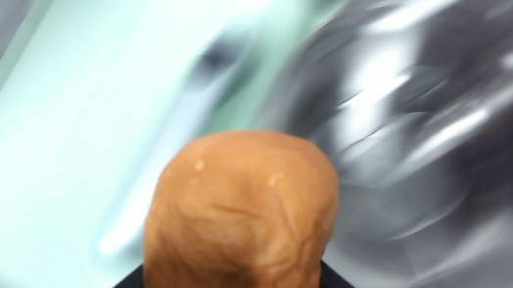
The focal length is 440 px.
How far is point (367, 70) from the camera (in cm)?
22.5
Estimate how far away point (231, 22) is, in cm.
26.4
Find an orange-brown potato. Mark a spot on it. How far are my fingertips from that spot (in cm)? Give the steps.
Where the fingertips would meet: at (230, 276), depth ≈ 12.3 cm
Orange-brown potato: at (240, 222), depth ≈ 9.0 cm
Forward = object depth - fingertip depth = 9.0 - 12.3 = -3.3 cm
Right of the fingertips ≈ 0.2 cm
Down from the fingertips ≈ -1.9 cm
Distance = √(forward² + right² + down²) = √((-3.3)² + 0.2² + (-1.9)²) = 3.8 cm
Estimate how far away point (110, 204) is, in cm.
26.0
